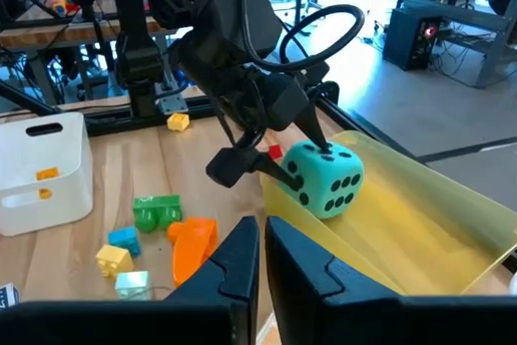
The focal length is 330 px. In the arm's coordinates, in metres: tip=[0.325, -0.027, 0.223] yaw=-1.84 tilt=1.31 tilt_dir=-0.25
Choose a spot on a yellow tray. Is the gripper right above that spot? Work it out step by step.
Yellow tray: at (438, 226)
Going straight down, the gripper lands: below the image
Offset right in the image ≈ 0.237 m
Offset up in the image ≈ 0.231 m
Image right, in the arm's axes = (cos(yaw), sin(yaw)) = (cos(-1.84), sin(-1.84)) = (-0.266, -0.964)
Image up, in the arm's axes = (-sin(yaw), cos(yaw)) = (0.964, -0.266)
Move = offset right × image right + offset up × image up = 0.237 × (-0.266, -0.964) + 0.231 × (0.964, -0.266) = (0.160, -0.290) m
Target = tip + move = (0.325, -0.027) + (0.160, -0.290) = (0.485, -0.317) m
Distance to move = √(0.160² + (-0.290)²) = 0.331 m
Lined up (within 0.02 m)? 0.331 ≥ 0.02, so no
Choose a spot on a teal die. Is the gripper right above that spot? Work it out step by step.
Teal die: at (325, 180)
Going straight down, the gripper lands: below the image
Offset right in the image ≈ 0.082 m
Offset up in the image ≈ 0.232 m
Image right, in the arm's axes = (cos(yaw), sin(yaw)) = (cos(-1.84), sin(-1.84)) = (-0.266, -0.964)
Image up, in the arm's axes = (-sin(yaw), cos(yaw)) = (0.964, -0.266)
Move = offset right × image right + offset up × image up = 0.082 × (-0.266, -0.964) + 0.232 × (0.964, -0.266) = (0.202, -0.141) m
Target = tip + move = (0.325, -0.027) + (0.202, -0.141) = (0.527, -0.168) m
Distance to move = √(0.202² + (-0.141)²) = 0.246 m
Lined up (within 0.02 m)? 0.246 ≥ 0.02, so no
